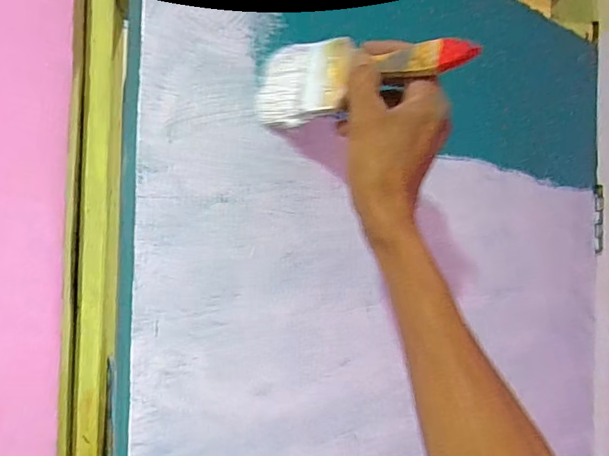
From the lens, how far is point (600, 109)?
84.3 centimetres

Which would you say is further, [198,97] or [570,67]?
[570,67]

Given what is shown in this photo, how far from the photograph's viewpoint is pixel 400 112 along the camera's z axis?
1.078ft

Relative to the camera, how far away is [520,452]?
28.5 cm

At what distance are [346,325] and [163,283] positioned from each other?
0.623 ft

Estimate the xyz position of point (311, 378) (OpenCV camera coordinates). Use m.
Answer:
(0.006, 0.137, 0.449)

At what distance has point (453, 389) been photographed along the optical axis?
0.30 metres

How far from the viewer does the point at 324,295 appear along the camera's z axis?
0.46m

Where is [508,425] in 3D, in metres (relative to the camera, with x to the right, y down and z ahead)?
(0.121, 0.117, 0.291)

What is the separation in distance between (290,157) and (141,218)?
0.14 meters

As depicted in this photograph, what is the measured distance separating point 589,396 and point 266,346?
629 mm

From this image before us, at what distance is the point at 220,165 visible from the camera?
392 mm

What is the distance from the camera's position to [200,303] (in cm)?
38.0

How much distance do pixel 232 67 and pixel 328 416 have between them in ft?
1.06

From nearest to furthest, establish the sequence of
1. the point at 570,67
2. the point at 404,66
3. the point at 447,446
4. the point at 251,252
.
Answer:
1. the point at 447,446
2. the point at 404,66
3. the point at 251,252
4. the point at 570,67

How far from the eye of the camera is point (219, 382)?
39.0 cm

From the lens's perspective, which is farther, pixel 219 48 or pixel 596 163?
pixel 596 163

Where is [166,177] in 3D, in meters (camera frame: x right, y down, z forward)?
(-0.102, -0.038, 0.364)

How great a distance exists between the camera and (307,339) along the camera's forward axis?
44.8 cm

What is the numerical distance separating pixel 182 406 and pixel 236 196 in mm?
167

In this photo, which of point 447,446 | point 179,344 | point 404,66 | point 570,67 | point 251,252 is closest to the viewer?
point 447,446

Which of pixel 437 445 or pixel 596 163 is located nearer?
pixel 437 445

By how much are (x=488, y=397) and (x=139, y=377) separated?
0.23 m
